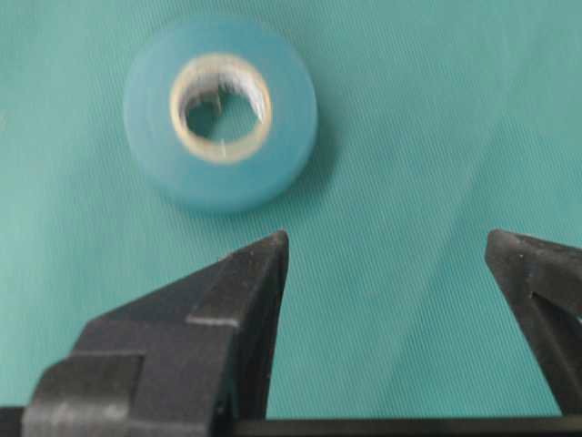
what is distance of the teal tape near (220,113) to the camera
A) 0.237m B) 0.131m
A
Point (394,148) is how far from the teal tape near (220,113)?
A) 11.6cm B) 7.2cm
B
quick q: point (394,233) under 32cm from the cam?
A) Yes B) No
A
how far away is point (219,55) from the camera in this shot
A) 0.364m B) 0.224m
B
